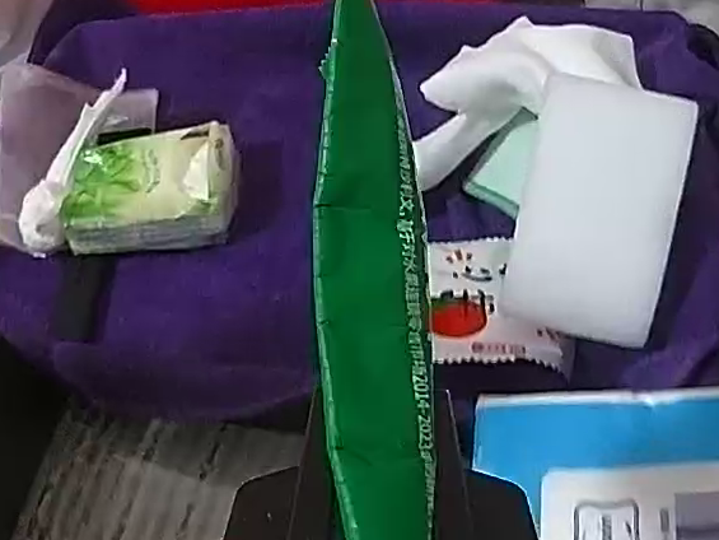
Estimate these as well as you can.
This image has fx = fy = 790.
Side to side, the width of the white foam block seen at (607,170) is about 5 centimetres.
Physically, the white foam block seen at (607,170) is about 8 centimetres in length.
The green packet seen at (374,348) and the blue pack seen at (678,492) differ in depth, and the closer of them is the green packet.
